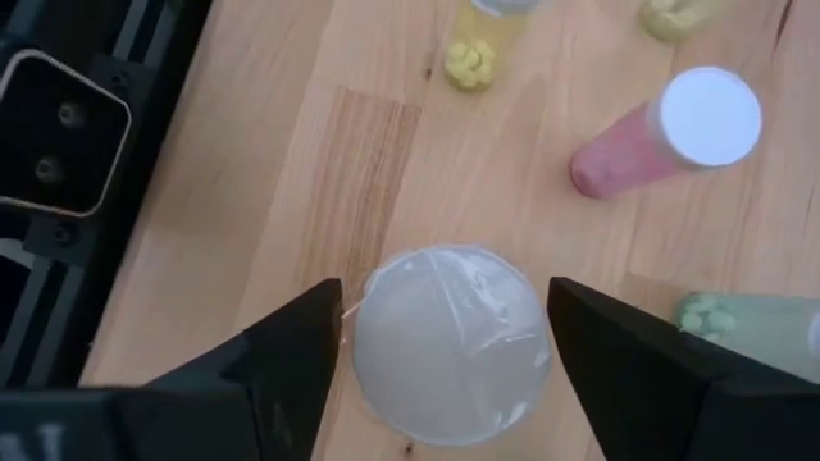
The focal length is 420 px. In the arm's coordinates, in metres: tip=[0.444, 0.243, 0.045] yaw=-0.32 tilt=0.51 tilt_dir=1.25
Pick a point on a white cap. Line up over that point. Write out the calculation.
White cap: at (450, 341)
Spot straight below the gripper: (448, 303)
Error right in the image ~ -0.002 m
Error up in the image ~ -0.008 m
Image right, in the arm's axes = (cos(yaw), sin(yaw)) = (cos(-0.32), sin(-0.32)) = (0.949, -0.315)
Image up, in the arm's axes = (-sin(yaw), cos(yaw)) = (0.315, 0.949)
Move = error right * image right + error up * image up = -0.002 * (0.949, -0.315) + (-0.008) * (0.315, 0.949) = (-0.004, -0.007) m
Goal = tip + move = (0.444, 0.243) + (-0.004, -0.007) = (0.440, 0.236) m
Distance to move = sqrt((-0.004)**2 + (-0.007)**2) = 0.008 m
Already lined up (within 0.02 m)? 0.008 < 0.02, so yes
